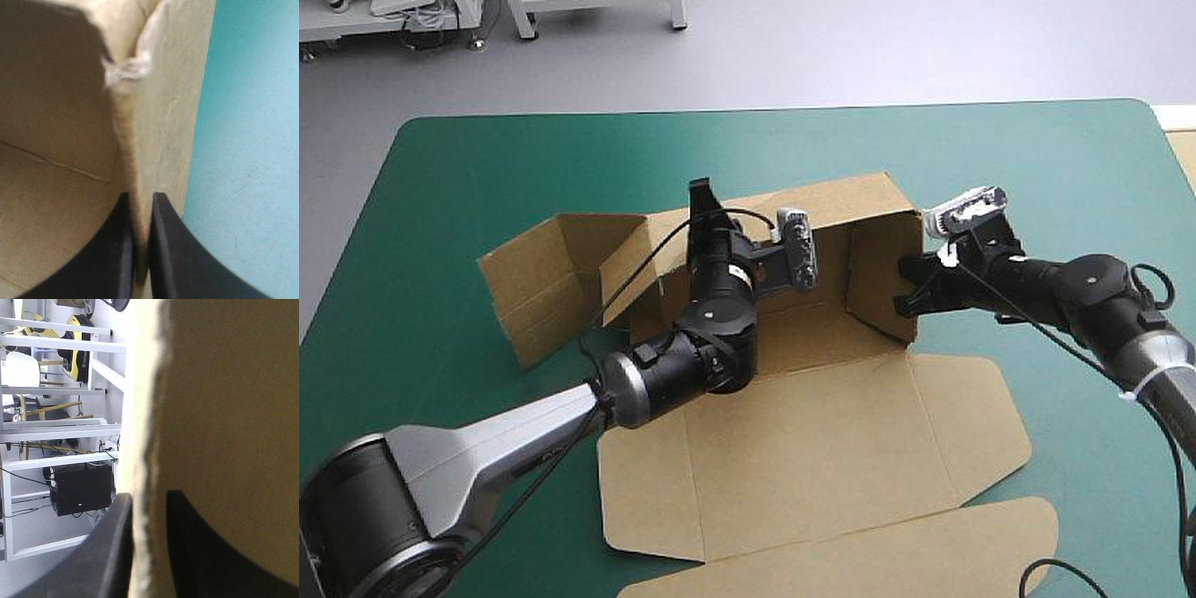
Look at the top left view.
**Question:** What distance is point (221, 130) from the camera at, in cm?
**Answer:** 27.4 centimeters

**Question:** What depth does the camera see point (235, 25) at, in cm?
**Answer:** 33.3 centimeters

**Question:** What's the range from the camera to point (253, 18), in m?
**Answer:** 0.335 meters

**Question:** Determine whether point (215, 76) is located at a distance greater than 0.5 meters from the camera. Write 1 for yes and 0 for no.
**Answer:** 0

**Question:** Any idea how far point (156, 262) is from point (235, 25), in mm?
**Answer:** 310 millimeters

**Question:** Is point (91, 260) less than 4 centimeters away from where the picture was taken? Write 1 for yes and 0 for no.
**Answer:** 0

